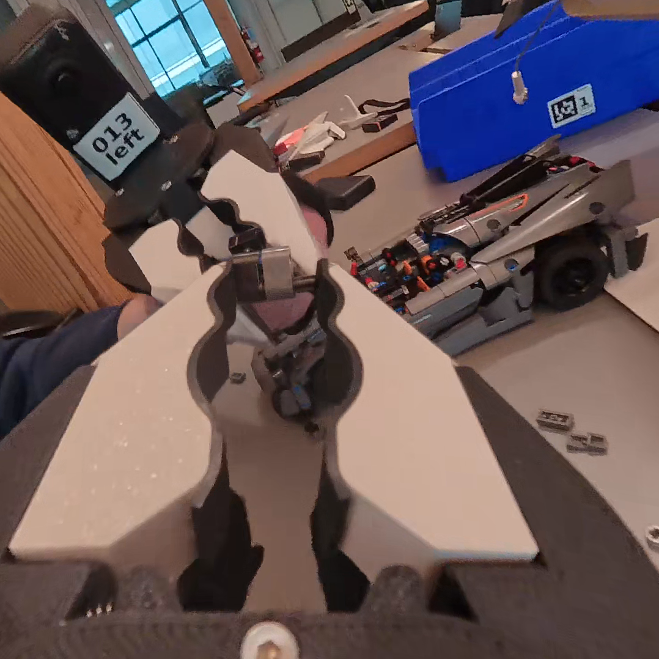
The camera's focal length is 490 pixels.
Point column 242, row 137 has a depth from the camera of 8.8 in.
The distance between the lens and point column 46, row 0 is 159.0 in.
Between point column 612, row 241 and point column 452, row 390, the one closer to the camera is point column 452, row 390.
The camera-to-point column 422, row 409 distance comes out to 3.4 in.
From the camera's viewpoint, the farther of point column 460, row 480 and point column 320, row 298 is point column 320, row 298.
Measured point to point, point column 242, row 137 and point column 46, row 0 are 211.6 in apart.
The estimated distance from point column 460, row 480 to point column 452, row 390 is 0.8 in.
